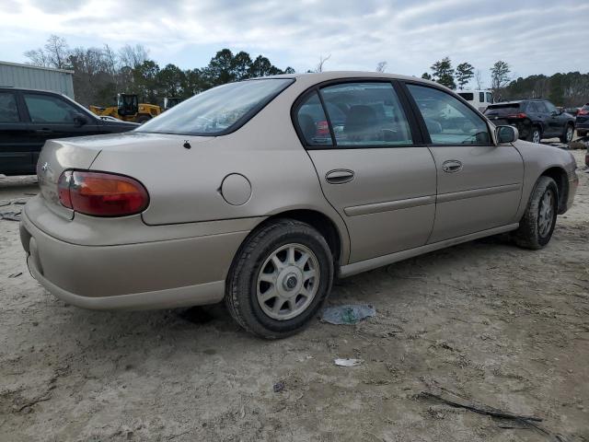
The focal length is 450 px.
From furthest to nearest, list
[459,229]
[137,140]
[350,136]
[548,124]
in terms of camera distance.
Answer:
1. [548,124]
2. [459,229]
3. [350,136]
4. [137,140]

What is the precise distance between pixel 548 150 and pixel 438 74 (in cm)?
6273

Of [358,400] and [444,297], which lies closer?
[358,400]

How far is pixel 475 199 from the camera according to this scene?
3.49 meters

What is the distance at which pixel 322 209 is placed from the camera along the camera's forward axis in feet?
8.43

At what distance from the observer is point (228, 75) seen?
56062 mm

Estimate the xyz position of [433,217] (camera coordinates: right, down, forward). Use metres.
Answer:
(0.99, -0.02, 3.21)

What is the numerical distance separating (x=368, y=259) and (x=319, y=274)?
1.45 ft

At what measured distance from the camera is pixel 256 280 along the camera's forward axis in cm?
239

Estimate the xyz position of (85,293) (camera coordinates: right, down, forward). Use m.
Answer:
(-0.96, 0.33, 2.05)

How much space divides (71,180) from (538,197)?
151 inches

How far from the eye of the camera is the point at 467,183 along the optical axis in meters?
3.39

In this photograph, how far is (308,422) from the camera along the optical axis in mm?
1899

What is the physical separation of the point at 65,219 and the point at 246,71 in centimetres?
5868

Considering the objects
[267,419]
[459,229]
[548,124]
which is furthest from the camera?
[548,124]

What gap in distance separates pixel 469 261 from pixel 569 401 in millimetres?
1974

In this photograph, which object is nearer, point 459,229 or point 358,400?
point 358,400

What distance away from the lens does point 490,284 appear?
3404 mm

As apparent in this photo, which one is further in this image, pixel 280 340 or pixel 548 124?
pixel 548 124

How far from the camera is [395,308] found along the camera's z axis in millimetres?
2996

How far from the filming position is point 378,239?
2918 mm

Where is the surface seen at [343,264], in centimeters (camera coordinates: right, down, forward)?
(31, 27, 282)

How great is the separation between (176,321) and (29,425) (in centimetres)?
102
